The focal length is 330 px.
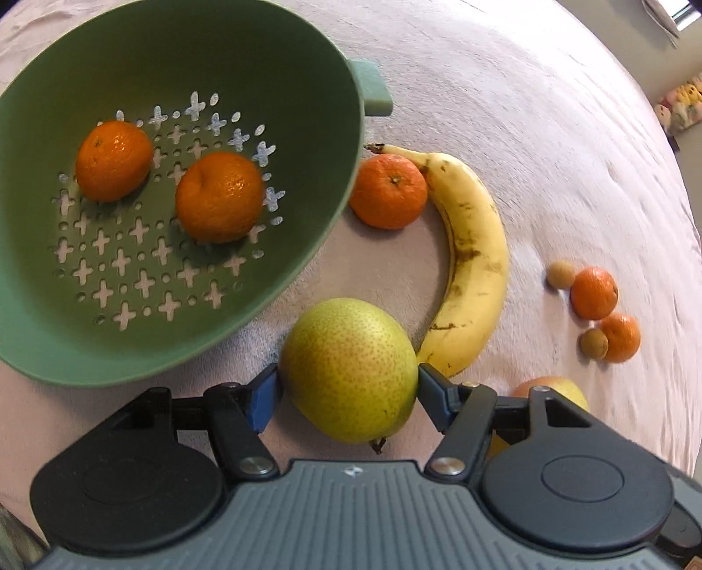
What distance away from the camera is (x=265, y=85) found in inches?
5.91

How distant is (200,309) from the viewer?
15.6 centimetres

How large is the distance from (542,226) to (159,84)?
0.313m

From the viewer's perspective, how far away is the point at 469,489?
0.054 metres

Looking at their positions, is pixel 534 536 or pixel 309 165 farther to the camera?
pixel 309 165

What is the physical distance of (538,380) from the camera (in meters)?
0.182

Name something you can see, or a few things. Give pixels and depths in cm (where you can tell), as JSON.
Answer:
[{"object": "green colander", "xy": [176, 351]}, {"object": "green-yellow pear", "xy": [349, 368], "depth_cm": 11.6}]

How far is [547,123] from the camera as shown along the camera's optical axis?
0.298 meters

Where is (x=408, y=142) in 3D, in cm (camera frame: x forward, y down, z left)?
(22.1, -11.1, -4.0)

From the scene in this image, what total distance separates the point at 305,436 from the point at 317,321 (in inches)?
2.85

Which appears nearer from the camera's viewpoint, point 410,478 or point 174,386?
point 410,478

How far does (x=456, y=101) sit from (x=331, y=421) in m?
0.280

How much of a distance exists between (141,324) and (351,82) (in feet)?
0.497

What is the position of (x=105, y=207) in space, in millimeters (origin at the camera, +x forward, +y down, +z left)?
(148, -51, 147)

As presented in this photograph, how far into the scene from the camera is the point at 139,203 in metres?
0.157

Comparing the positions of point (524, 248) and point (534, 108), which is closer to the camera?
point (524, 248)

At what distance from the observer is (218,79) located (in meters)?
0.156

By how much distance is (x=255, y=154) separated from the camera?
17.9 centimetres
